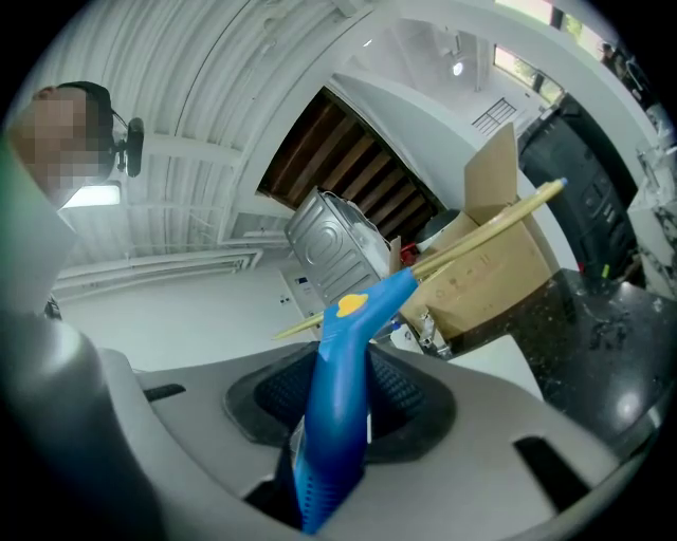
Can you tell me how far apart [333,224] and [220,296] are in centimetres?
196.5

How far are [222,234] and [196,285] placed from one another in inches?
34.83

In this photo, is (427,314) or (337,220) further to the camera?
(337,220)

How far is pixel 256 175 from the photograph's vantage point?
1344 millimetres

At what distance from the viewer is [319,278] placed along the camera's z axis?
1.118 metres

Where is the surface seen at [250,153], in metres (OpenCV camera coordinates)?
(-0.759, -0.974, 1.107)

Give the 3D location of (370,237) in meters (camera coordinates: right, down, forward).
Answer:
(0.222, -0.192, 1.045)

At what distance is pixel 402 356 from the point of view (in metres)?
0.081

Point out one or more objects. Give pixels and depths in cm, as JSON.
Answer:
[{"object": "blue handle", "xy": [341, 402], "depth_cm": 7.6}]

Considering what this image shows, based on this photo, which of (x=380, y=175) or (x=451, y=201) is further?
(x=380, y=175)

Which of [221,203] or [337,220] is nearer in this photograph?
[337,220]

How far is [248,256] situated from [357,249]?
195.5cm

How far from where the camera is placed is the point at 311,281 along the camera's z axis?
1.166 meters

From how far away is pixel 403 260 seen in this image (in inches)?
35.33

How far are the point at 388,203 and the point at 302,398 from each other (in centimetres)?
229.2

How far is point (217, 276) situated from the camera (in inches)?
79.59

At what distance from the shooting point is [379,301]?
0.361 feet

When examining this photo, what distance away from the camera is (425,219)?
7.140 feet
